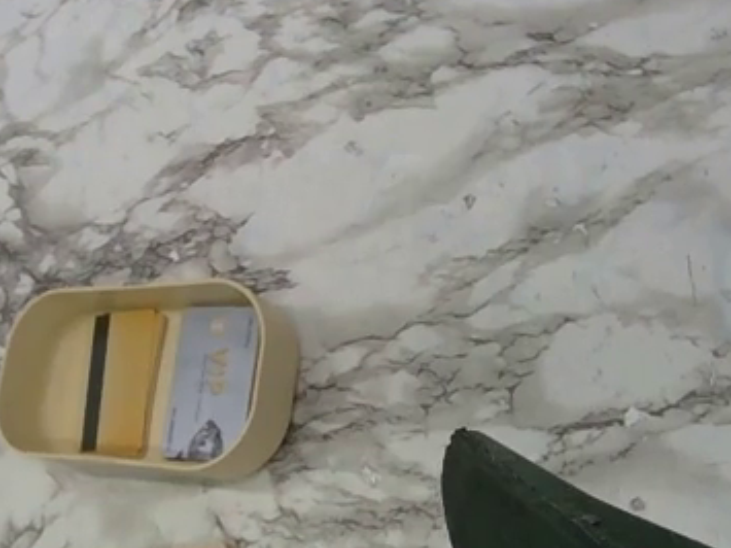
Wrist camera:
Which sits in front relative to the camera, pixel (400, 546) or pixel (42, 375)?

Pixel (400, 546)

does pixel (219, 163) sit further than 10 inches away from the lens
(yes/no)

Yes

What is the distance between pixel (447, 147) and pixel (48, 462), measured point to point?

12.0 inches

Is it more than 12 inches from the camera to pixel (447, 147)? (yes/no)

Yes

